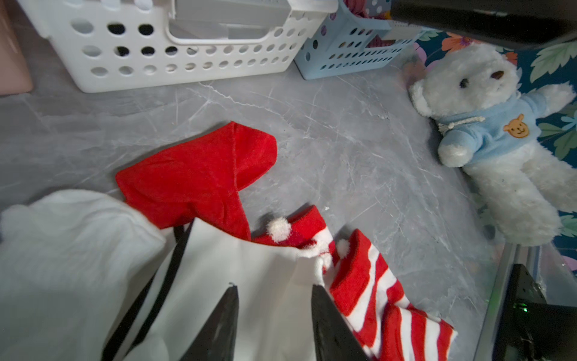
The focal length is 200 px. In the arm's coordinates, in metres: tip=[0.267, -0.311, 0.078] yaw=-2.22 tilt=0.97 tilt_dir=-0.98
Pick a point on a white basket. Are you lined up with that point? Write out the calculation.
White basket: pixel (73, 23)
Spot straight below the gripper: (248, 291)
Offset right in the picture ≈ -0.114 m
Offset up in the picture ≈ 0.119 m
Picture right, in the arm's axes = (cos(yaw), sin(yaw)) = (cos(-2.22), sin(-2.22)) = (-0.605, -0.797)
Picture up, in the arm's axes = (-sin(yaw), cos(yaw)) = (0.797, -0.605)
Move = offset right × picture right + offset up × picture up = -0.114 × (-0.605, -0.797) + 0.119 × (0.797, -0.605) = (0.164, 0.019) m
Goal = tip + move = (0.267, -0.311) + (0.164, 0.019) = (0.431, -0.292) m
Length of the move = √(0.164² + 0.019²) = 0.165 m
Lined up (within 0.02 m)? 0.165 ≥ 0.02, so no
